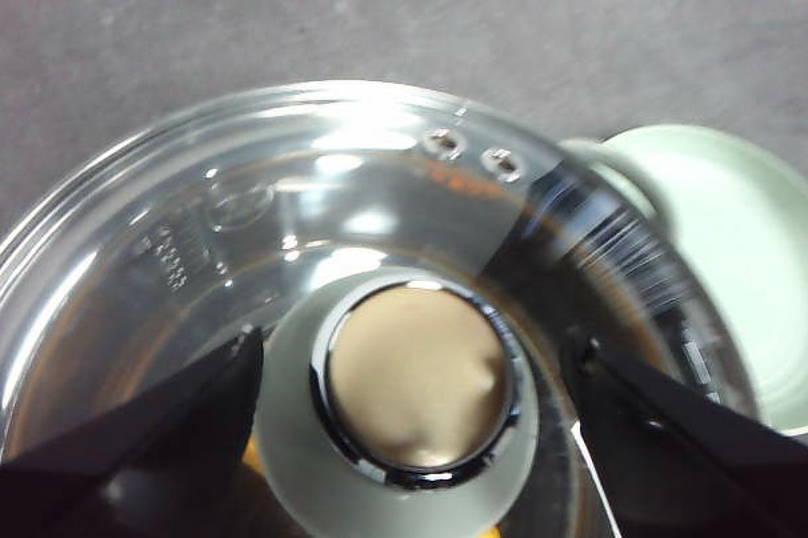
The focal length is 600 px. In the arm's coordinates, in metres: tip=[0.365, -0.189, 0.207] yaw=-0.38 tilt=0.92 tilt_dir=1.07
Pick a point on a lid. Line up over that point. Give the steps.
Lid: at (212, 223)
Going straight down, the gripper lands at: (413, 345)
Gap right in the image ≈ -0.063 m
Gap up in the image ≈ 0.068 m
Image right, in the arm's axes = (cos(yaw), sin(yaw)) = (cos(-0.38), sin(-0.38)) = (0.929, -0.371)
Image up, in the arm's axes = (-sin(yaw), cos(yaw)) = (0.371, 0.929)
Move = gap right × image right + gap up × image up = -0.063 × (0.929, -0.371) + 0.068 × (0.371, 0.929) = (-0.033, 0.087) m
Goal = tip + move = (0.365, -0.189) + (-0.033, 0.087) = (0.332, -0.102) m
Distance to move = √((-0.033)² + 0.087²) = 0.093 m
Lined up before moving (within 0.02 m)? 0.093 ≥ 0.02, so no
